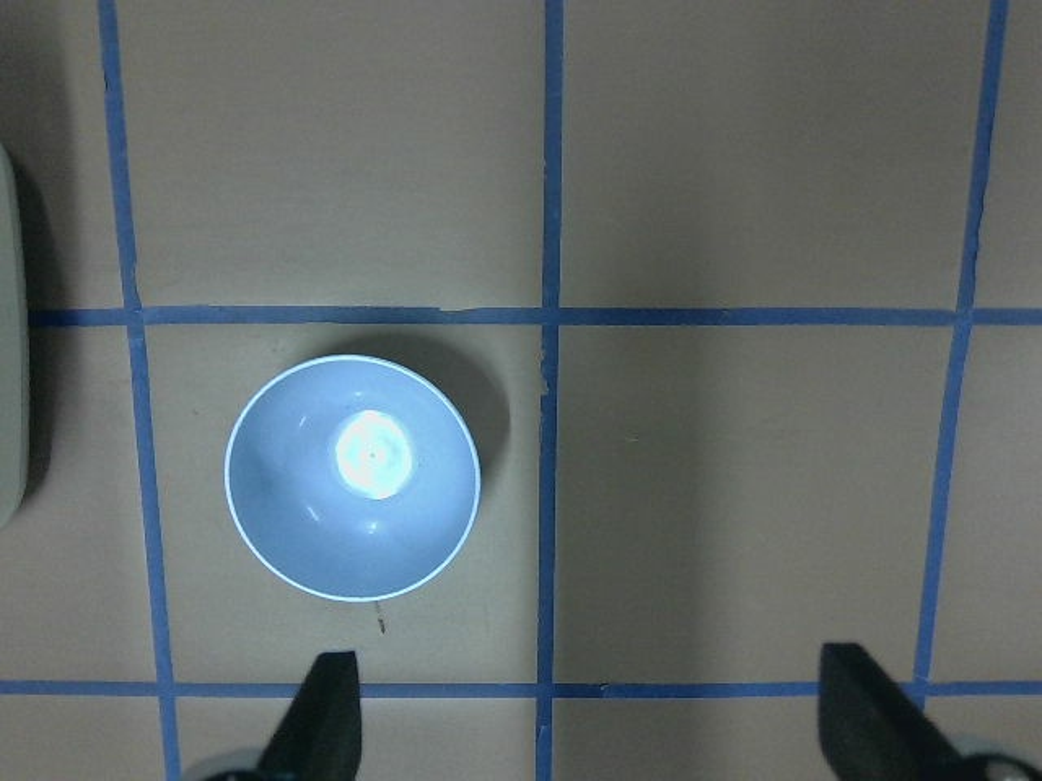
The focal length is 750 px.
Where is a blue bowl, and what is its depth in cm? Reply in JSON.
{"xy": [352, 472], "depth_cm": 45.2}
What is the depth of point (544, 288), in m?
0.44
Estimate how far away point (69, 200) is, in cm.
42.7
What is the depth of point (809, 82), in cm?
41.6
